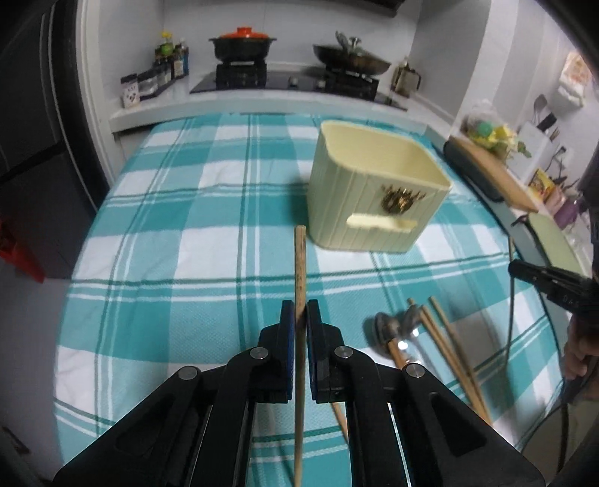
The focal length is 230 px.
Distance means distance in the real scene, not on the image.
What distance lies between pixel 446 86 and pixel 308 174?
90.9cm

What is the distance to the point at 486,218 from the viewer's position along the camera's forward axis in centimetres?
42.2

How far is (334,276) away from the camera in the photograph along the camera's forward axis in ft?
0.907

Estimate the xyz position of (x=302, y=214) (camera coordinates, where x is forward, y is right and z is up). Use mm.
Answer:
(335, 7, 49)

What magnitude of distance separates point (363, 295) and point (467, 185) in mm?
529

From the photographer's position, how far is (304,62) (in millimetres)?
870

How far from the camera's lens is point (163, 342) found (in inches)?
7.77

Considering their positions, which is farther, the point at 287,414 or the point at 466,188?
the point at 466,188

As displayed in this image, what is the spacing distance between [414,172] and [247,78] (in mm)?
682

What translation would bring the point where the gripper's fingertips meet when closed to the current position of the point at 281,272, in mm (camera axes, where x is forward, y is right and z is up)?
(140, -18, 7)

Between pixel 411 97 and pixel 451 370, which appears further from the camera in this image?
pixel 411 97

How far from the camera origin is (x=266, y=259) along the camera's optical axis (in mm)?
280

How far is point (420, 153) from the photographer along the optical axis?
0.287 meters

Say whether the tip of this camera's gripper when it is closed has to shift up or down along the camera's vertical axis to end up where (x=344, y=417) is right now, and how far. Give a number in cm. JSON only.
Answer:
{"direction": "down", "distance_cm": 12.8}

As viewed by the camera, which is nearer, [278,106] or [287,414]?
[287,414]

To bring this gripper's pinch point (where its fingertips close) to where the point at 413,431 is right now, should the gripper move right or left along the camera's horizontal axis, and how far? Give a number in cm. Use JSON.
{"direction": "right", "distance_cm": 3.1}

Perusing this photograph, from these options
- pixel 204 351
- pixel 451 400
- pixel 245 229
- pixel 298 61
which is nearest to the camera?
pixel 451 400

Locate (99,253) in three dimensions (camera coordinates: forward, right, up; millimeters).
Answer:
(240, -285, -7)

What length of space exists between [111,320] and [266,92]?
663mm

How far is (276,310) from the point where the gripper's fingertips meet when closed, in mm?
117

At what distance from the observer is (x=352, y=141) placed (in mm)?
298

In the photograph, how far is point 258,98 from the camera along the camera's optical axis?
519 mm

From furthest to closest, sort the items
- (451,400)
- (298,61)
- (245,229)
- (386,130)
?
(298,61) → (386,130) → (245,229) → (451,400)

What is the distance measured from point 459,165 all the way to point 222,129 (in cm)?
65.3

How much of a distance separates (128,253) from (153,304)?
0.092 metres

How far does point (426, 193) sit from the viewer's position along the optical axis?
0.734 ft

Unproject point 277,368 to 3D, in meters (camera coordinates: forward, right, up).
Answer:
(0.070, -0.007, -0.040)
